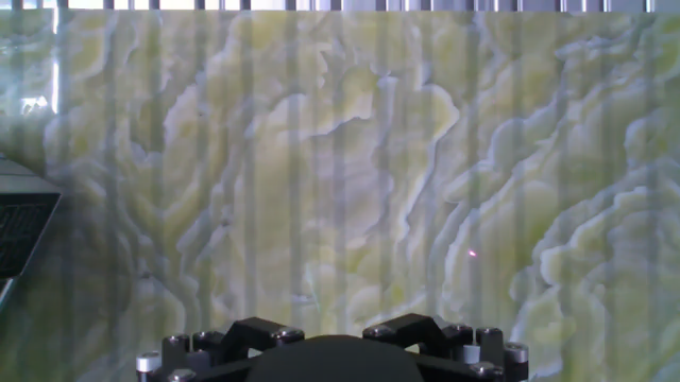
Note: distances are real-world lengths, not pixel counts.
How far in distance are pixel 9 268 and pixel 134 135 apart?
141mm

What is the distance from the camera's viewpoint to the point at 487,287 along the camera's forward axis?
0.42 meters

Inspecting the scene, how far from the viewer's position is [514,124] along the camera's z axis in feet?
1.40

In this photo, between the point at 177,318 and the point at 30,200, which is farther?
the point at 177,318

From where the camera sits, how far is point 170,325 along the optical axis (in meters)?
0.42

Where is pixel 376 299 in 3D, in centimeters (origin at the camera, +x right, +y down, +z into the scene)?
(3.0, 10.0, 42.4)

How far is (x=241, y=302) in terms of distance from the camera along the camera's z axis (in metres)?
0.42

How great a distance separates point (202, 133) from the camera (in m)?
0.42

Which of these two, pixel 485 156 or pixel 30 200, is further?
pixel 485 156

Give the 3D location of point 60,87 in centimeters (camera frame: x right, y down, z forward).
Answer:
(-24.5, -8.6, 41.7)

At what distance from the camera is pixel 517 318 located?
0.43m

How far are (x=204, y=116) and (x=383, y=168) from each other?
0.534 ft

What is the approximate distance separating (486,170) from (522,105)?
0.215 ft

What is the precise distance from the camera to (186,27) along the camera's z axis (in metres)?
0.42

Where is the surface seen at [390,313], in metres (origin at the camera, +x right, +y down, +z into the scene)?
(0.042, 0.112, 0.424)

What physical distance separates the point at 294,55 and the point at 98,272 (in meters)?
0.25

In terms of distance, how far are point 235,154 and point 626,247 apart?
1.167 ft

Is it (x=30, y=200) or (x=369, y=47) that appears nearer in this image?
(x=30, y=200)

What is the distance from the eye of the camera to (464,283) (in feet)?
1.40

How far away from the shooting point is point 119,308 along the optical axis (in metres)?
0.42

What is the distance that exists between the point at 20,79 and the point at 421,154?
354mm
